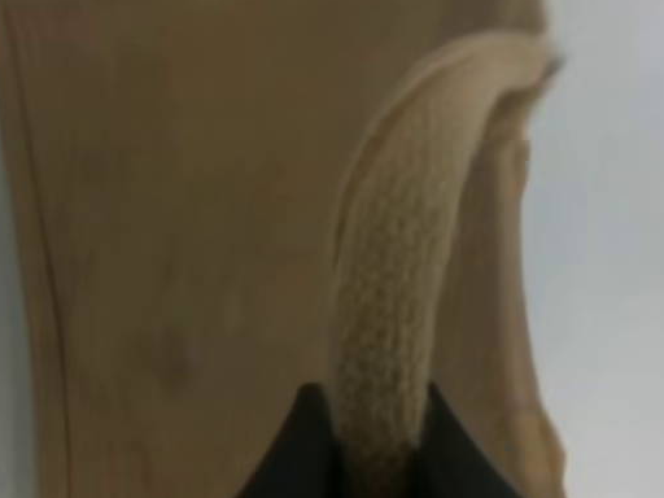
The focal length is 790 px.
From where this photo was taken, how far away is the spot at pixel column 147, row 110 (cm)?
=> 42.7 cm.
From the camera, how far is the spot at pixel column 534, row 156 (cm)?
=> 49.4 cm.
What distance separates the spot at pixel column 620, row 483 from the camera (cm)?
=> 47.7 cm.
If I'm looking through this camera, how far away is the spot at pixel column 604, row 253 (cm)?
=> 49.5 cm.
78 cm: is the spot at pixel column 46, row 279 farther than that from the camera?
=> No.
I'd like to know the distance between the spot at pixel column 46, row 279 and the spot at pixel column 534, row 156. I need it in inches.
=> 11.7 in.
